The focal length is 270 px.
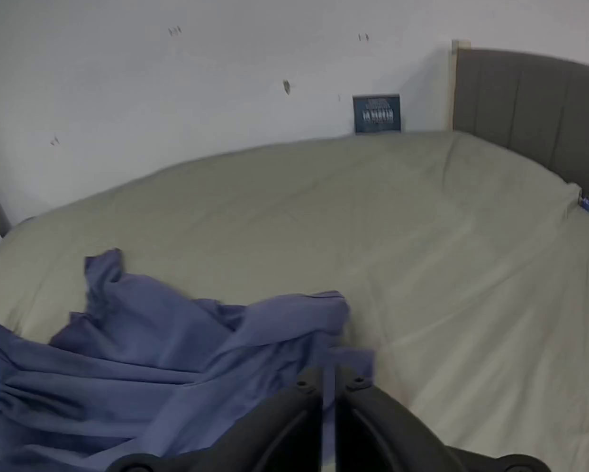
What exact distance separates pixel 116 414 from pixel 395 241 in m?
0.384

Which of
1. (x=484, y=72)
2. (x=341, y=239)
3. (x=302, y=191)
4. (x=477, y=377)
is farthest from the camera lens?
(x=484, y=72)

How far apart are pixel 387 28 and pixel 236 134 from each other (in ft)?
2.071

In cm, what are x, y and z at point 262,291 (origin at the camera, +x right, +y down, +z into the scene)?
(-3.8, 6.4, 30.7)

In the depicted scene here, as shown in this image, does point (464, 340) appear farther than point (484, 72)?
No

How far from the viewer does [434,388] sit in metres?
0.179

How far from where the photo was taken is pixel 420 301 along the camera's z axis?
253mm

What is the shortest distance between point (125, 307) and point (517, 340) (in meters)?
0.445

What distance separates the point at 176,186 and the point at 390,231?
0.550 metres

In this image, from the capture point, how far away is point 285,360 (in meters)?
0.196

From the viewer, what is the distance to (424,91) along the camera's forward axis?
0.814 metres

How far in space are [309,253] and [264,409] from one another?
28.0 cm

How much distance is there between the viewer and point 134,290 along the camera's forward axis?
12.18 inches

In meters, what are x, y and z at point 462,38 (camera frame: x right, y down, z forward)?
(0.581, -0.746, 0.680)

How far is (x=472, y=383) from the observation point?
0.171 m

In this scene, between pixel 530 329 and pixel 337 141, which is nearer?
pixel 530 329

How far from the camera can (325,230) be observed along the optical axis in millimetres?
385

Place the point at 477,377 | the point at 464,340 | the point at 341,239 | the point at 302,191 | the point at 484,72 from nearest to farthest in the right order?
1. the point at 477,377
2. the point at 464,340
3. the point at 341,239
4. the point at 302,191
5. the point at 484,72

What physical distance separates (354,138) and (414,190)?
0.403 meters

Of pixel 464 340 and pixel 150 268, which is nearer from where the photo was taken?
pixel 464 340

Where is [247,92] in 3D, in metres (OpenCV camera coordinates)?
(-0.164, -0.472, 0.806)

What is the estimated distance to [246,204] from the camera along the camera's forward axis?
0.499m

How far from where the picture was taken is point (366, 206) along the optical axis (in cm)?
41.7
